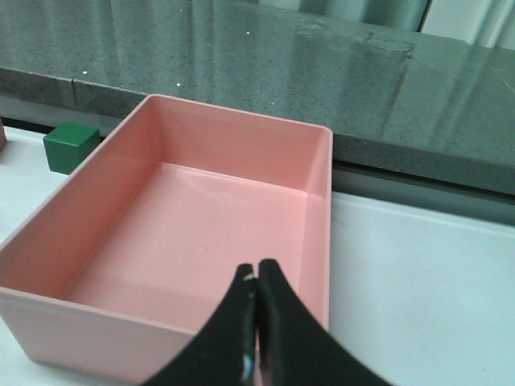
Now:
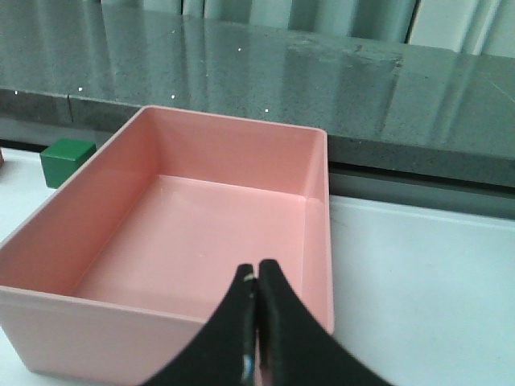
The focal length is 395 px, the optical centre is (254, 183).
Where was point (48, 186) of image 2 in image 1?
[51, 170]
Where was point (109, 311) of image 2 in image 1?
[110, 316]
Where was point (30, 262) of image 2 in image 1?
[33, 257]
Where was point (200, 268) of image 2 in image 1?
[200, 263]
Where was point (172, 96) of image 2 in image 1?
[178, 84]
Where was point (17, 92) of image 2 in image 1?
[21, 73]
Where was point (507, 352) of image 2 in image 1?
[496, 362]
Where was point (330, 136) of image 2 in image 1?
[335, 134]
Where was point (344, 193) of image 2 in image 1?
[347, 190]
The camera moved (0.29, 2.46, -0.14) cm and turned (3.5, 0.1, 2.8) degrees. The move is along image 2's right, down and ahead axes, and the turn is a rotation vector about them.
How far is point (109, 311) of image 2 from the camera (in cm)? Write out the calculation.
Match in image 1: (110, 316)
Lens distortion: small
Without the rotation = (110, 316) rotated by (-3.5, -0.1, -2.8) degrees = (113, 351)
Shift in y = 351 - 311 = 40 px
Pixels from centre = 351 - 183 = 168 px
Depth = (focal length · move down - pixels from centre · move ahead) / shift = (395 · 2.46 - 168 · (-0.14)) / 40 = (971.7 - (-23.52)) / 40 = 995.22 / 40 = 24.9 cm
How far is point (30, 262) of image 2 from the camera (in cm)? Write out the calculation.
Match in image 1: (33, 257)
Lens distortion: small
Without the rotation = (33, 257) rotated by (-3.5, -0.1, -2.8) degrees = (33, 293)
Shift in y = 293 - 262 = 31 px
Pixels from centre = 293 - 183 = 110 px
Depth = (focal length · move down - pixels from centre · move ahead) / shift = (395 · 2.46 - 110 · (-0.14)) / 31 = (971.7 - (-15.4)) / 31 = 987.1 / 31 = 31.8 cm
